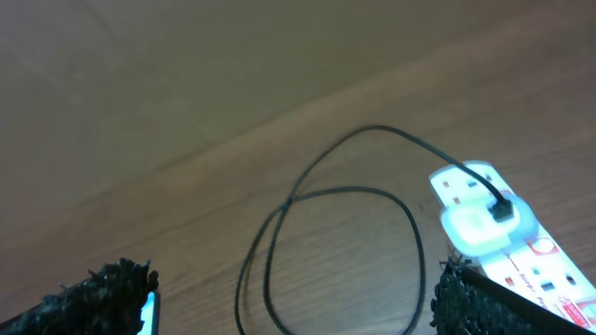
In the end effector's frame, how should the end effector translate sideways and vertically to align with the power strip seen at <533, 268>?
right by 19.9 centimetres, down by 11.1 centimetres
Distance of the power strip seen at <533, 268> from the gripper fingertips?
25.8 centimetres
